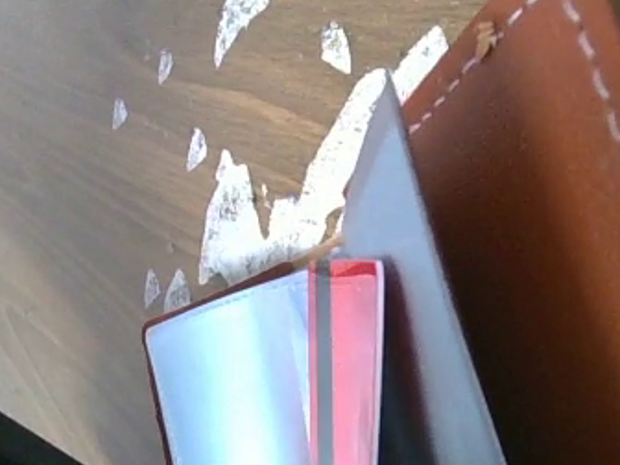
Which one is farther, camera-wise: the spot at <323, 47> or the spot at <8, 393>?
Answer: The spot at <8, 393>, it's more distant.
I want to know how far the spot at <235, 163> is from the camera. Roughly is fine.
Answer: I'd say 16 cm.
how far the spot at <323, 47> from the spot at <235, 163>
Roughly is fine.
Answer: 4 cm
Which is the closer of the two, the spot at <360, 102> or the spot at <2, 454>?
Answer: The spot at <360, 102> is in front.
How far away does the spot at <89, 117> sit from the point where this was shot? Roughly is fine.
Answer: That's 24 cm.
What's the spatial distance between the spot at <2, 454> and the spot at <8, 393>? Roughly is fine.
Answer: About 20 cm, straight-line.
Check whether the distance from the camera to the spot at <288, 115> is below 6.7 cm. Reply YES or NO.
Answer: NO.
